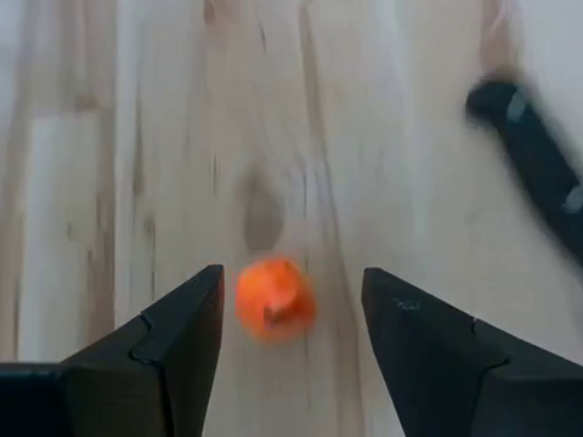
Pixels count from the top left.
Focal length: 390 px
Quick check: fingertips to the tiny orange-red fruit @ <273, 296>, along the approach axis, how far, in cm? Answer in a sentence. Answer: Only counting the approach direction, the tiny orange-red fruit @ <273, 296> is forward of the fingertip plane by 1.7 cm.
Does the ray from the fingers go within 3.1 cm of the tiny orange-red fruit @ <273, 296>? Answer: Yes.
